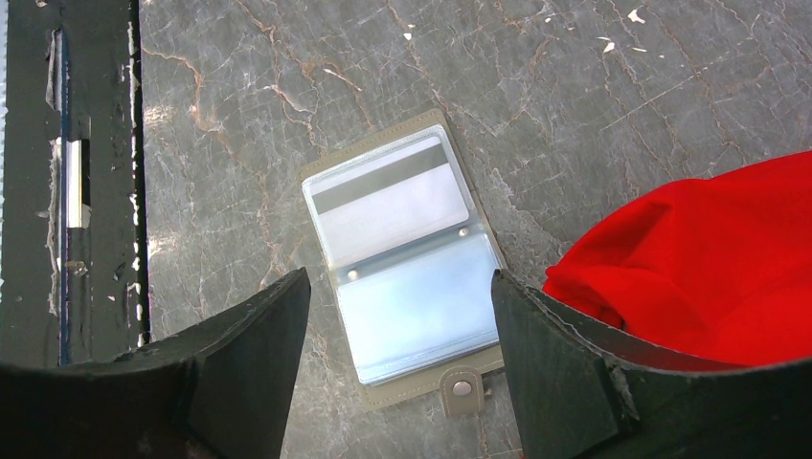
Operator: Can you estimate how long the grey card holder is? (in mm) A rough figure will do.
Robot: Roughly 173 mm
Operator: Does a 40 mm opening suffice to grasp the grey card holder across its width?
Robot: No
